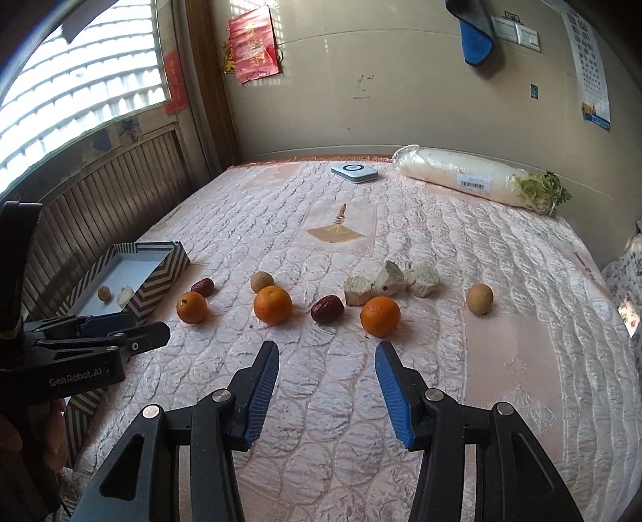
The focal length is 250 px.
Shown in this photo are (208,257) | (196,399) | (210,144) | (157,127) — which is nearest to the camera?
(196,399)

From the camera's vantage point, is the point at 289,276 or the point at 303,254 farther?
the point at 303,254

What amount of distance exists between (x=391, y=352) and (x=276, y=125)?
84.7 centimetres

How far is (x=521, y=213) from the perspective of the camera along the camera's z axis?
304mm

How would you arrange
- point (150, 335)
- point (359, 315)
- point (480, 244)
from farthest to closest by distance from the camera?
point (480, 244)
point (359, 315)
point (150, 335)

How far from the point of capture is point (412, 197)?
36.7 cm

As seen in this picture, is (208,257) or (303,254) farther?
(208,257)

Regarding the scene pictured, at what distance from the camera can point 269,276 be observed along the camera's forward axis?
0.242 m

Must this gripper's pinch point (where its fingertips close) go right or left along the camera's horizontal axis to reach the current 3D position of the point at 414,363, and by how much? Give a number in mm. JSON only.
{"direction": "right", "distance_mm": 68}

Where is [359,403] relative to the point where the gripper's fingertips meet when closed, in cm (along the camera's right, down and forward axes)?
(2.5, 4.5, 2.7)

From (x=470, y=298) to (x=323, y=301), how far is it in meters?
0.132

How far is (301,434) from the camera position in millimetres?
147

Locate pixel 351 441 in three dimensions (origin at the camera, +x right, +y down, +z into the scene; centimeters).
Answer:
(1.9, 10.1, 13.8)

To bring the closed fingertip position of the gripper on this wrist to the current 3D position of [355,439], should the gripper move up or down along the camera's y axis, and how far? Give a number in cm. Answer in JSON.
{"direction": "down", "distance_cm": 6.4}

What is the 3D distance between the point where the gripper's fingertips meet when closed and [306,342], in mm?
74

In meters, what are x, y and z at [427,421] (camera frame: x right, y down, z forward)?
(0.034, 0.044, 0.066)

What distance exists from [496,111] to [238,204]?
0.775m

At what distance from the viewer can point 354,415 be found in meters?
0.151

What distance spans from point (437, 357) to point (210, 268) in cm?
27.4

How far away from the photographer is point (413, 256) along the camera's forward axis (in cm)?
26.2

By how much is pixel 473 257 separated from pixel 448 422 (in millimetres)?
241

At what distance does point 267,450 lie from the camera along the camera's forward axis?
0.454 ft

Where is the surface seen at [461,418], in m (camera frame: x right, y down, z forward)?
(0.044, 0.042, 0.061)

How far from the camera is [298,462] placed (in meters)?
0.131

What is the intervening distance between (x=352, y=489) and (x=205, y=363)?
156mm

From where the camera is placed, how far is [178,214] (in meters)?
0.462
